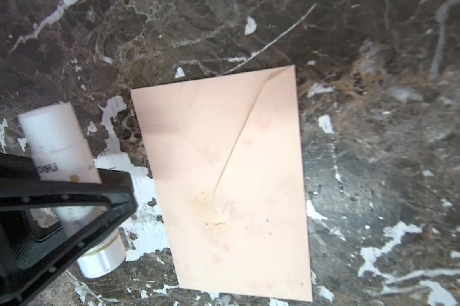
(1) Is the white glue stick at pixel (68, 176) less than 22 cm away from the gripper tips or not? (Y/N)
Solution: Y
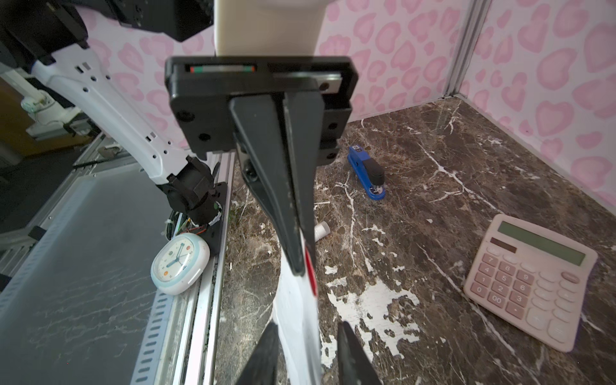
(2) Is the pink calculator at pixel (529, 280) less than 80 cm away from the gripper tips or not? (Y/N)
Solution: Y
